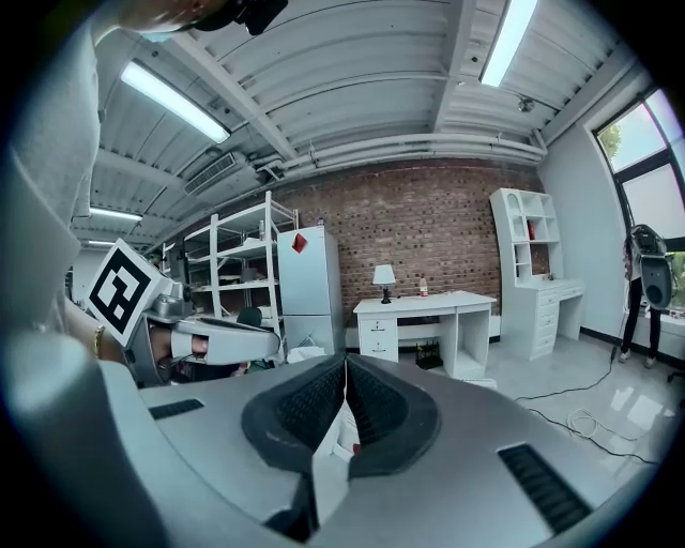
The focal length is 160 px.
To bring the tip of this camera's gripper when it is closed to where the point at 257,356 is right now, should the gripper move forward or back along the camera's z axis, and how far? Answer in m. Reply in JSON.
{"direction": "forward", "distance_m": 0.022}

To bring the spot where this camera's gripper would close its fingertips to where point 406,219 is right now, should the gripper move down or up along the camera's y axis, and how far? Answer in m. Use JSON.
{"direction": "up", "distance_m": 0.737}

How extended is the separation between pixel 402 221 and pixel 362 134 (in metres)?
1.353

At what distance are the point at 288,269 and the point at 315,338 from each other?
74.0 centimetres

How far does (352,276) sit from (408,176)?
154.8 cm

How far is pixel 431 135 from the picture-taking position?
1388mm

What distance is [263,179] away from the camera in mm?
2155

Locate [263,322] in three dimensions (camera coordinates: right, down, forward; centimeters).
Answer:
(-86.9, 51.7, 158.6)

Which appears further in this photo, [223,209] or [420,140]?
[223,209]

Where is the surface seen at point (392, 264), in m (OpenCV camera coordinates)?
(0.583, -0.118, 1.941)

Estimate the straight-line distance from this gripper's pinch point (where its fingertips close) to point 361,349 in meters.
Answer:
1.378

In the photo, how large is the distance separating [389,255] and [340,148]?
1439 mm

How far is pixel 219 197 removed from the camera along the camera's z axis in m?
2.282

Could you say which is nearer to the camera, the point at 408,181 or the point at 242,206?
the point at 408,181

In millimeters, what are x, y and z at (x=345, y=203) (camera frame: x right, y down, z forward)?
(3, -951, 2065)

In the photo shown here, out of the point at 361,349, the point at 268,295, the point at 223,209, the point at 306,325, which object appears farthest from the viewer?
the point at 223,209

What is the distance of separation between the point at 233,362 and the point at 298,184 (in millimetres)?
2637

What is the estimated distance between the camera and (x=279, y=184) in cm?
227.7

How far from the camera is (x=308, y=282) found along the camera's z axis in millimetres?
1521

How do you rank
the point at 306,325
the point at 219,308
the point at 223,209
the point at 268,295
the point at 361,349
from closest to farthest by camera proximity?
the point at 361,349
the point at 306,325
the point at 219,308
the point at 268,295
the point at 223,209

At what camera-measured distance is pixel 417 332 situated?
1627mm

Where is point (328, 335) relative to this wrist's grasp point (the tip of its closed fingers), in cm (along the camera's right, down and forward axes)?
(-15.6, 53.7, 139.0)

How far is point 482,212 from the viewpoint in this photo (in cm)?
165.8

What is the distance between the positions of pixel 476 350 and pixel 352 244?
183.5 cm

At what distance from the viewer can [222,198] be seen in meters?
2.332

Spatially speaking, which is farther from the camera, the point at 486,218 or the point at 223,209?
the point at 223,209

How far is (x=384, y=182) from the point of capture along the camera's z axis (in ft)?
6.398
